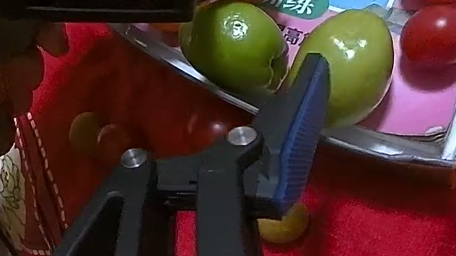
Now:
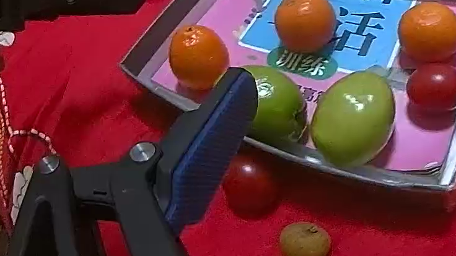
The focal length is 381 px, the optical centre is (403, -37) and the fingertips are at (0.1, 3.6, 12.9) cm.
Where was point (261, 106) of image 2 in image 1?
[233, 50]
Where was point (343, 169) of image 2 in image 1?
[328, 131]
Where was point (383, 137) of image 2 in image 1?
[378, 92]
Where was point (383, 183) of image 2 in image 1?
[375, 153]
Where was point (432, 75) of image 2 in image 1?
[436, 19]
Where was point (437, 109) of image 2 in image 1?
[442, 61]
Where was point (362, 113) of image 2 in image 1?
[352, 62]
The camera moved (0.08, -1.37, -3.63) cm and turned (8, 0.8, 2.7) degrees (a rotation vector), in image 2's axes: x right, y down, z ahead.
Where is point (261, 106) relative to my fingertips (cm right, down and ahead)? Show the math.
Same point in image 1: (233, 50)
Lens distortion: large, but it mostly cancels out here
Corrected for the turn = (233, 50) rotated by (-8, -0.8, -2.7) degrees = (225, 118)
Disparity in x = 225 - 261 = -36 px
Pixels from centre = 225 - 403 = -178 px
Depth = (focal length * move right - pixels from centre * move ahead) / disparity = (381 * 0.08 - (-178) * (-3.63)) / (-36) = (30.48 - 646.14) / (-36) = -615.66 / (-36) = 17.1 cm
Right of the camera ≈ -7.1 cm
Down from the camera ≈ 7.2 cm
Offset = (right, down, depth) - fingertips = (-7.1, 7.2, 17.1) - (0.1, 3.6, 12.9) = (-7.2, 3.6, 4.2) cm
Between the fingers? no
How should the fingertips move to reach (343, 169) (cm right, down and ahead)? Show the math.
Same point in image 1: (328, 131)
Lens distortion: too large to triangulate
Depth by eye ≈ 16.4 cm
Right of the camera ≈ -2.9 cm
Down from the camera ≈ 10.0 cm
Offset = (right, down, depth) - fingertips = (-2.9, 10.0, 16.4) - (0.1, 3.6, 12.9) = (-3.0, 6.4, 3.5) cm
Between the fingers? no
